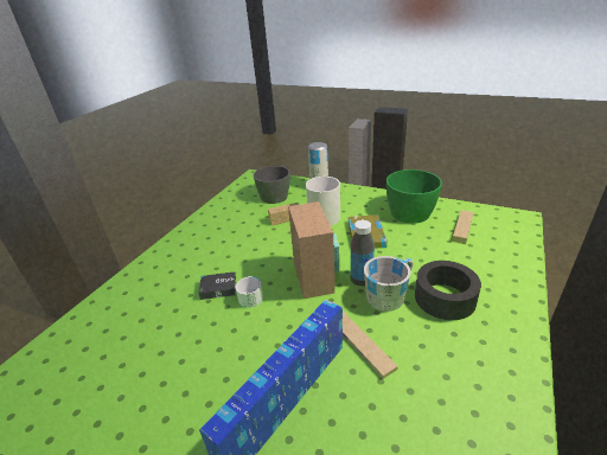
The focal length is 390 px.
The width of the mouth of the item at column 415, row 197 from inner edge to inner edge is 12.3 centimetres.
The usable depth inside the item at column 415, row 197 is 8.5 centimetres.
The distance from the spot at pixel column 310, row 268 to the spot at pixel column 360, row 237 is 11.1 centimetres.
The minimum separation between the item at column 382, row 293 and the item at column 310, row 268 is 5.5 centimetres.
